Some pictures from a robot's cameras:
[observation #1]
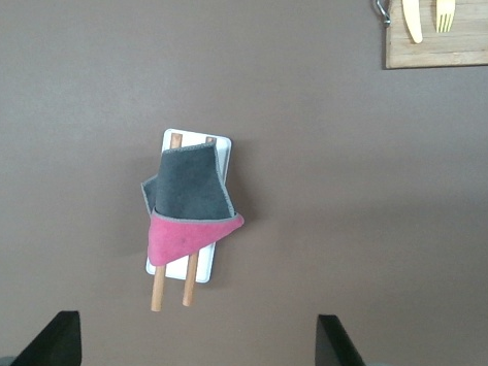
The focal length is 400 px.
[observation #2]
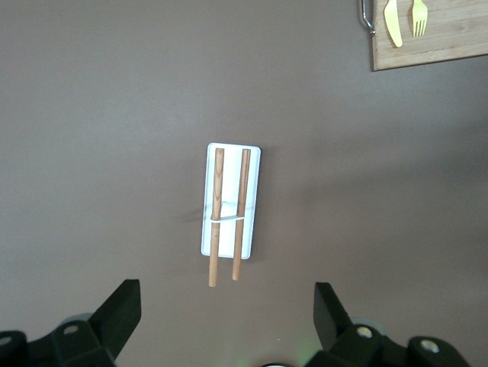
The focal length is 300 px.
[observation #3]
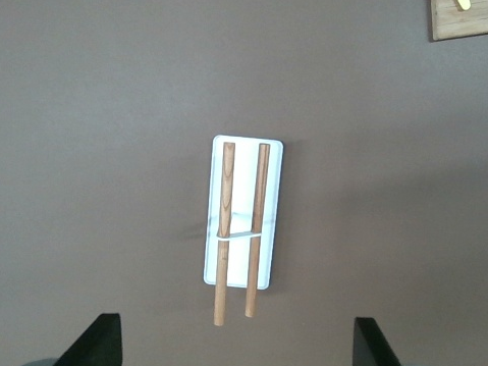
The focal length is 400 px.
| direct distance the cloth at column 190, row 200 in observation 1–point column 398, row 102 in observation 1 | 0.36 m |
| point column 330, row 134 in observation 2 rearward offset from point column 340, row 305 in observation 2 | 0.47 m |
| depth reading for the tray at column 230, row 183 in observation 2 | 0.58 m |
